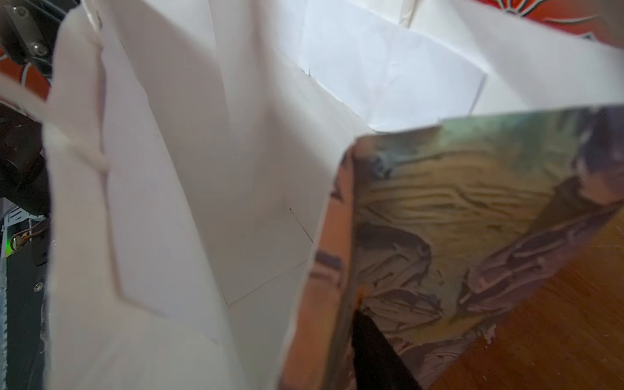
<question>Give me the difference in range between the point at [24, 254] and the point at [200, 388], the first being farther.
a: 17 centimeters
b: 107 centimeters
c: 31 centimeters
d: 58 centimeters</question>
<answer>c: 31 centimeters</answer>
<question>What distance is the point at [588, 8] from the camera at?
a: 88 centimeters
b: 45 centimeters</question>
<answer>b: 45 centimeters</answer>
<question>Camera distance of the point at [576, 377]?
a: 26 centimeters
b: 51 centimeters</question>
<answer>a: 26 centimeters</answer>
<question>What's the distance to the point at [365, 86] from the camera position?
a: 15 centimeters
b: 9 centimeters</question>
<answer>a: 15 centimeters</answer>
